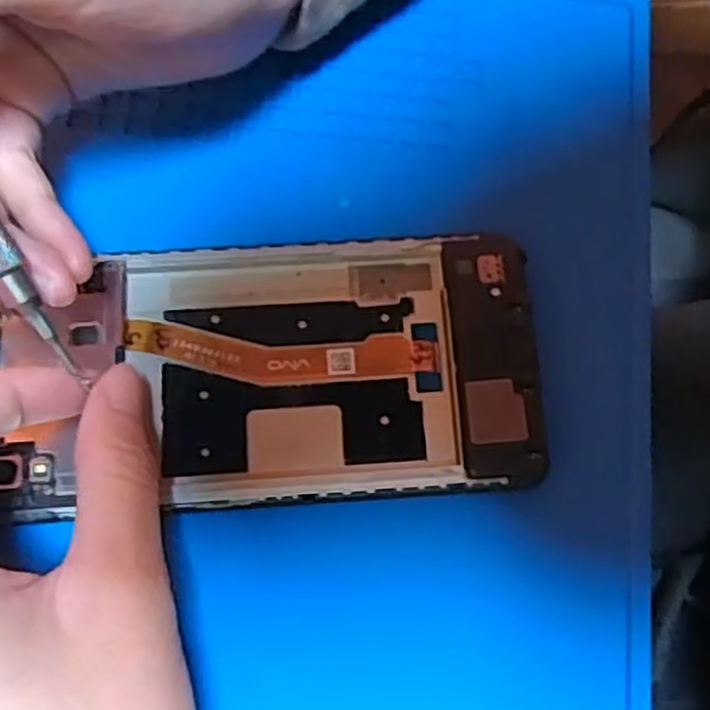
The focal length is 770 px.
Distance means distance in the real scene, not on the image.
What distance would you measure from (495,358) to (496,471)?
0.099 ft

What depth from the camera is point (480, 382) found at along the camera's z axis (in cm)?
19.7

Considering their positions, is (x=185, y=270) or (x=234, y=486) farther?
(x=185, y=270)

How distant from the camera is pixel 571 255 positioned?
213 millimetres

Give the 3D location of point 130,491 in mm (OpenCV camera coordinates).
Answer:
(-48, 30, 167)

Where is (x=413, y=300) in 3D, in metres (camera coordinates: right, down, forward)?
(0.016, -0.014, 0.212)

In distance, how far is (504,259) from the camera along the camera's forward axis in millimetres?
209

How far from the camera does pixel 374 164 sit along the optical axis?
230mm

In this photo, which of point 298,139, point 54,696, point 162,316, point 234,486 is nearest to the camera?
point 54,696

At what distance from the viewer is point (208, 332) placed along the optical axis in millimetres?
209

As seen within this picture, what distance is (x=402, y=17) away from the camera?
254mm

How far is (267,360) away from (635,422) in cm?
9.7

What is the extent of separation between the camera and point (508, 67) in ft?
0.797

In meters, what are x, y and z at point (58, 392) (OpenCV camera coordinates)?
(-0.067, 0.009, 0.180)

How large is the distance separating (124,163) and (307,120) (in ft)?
0.175

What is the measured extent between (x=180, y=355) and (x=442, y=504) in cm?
7.9

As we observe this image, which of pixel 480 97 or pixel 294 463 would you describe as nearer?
pixel 294 463

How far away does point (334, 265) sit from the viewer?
0.706 feet

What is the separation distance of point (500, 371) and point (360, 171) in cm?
7.3

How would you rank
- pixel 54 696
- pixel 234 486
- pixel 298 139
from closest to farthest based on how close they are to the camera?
pixel 54 696 → pixel 234 486 → pixel 298 139

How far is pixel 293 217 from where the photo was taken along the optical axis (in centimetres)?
22.1

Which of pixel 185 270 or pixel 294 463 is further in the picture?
pixel 185 270
